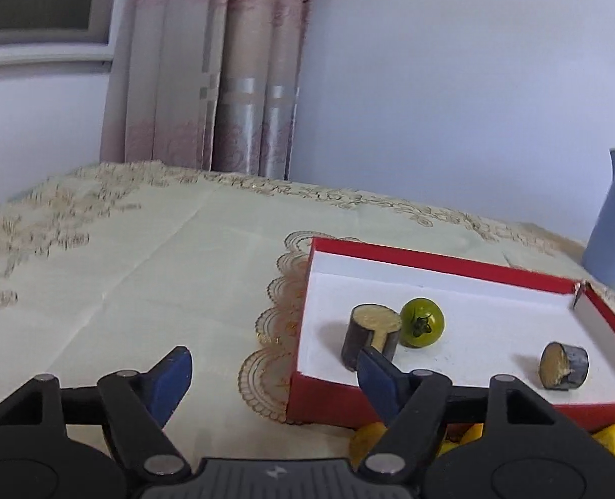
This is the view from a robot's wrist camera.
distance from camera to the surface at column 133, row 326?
24 centimeters
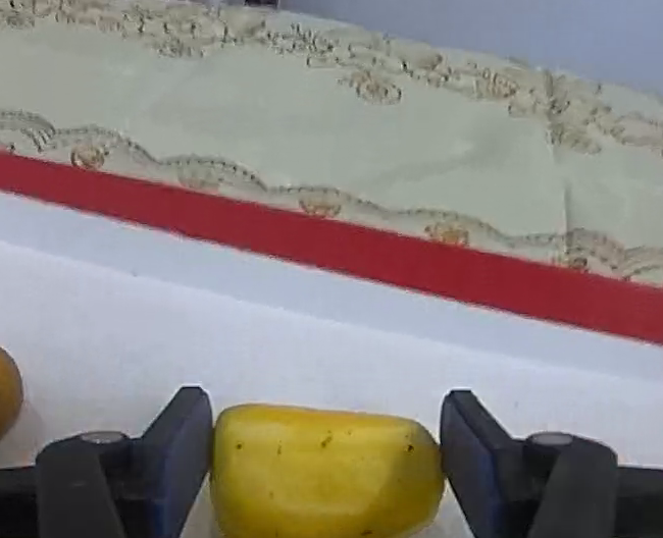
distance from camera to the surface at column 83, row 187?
24 centimeters
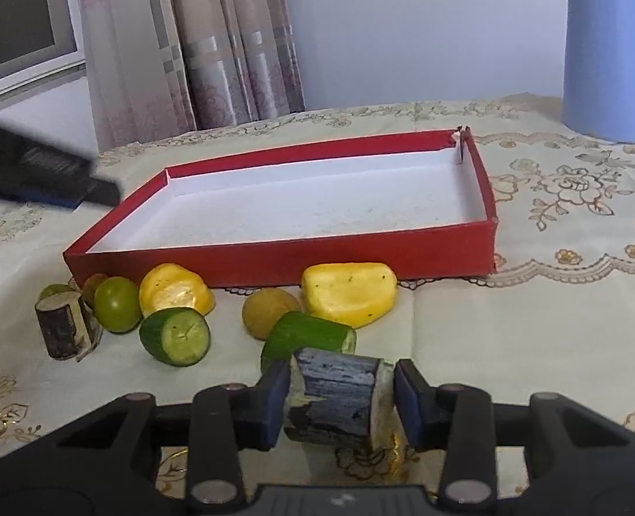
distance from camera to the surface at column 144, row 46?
89 centimeters
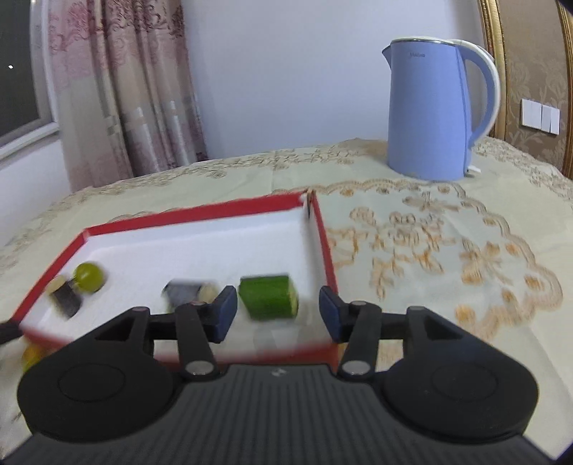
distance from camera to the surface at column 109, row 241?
31 centimeters
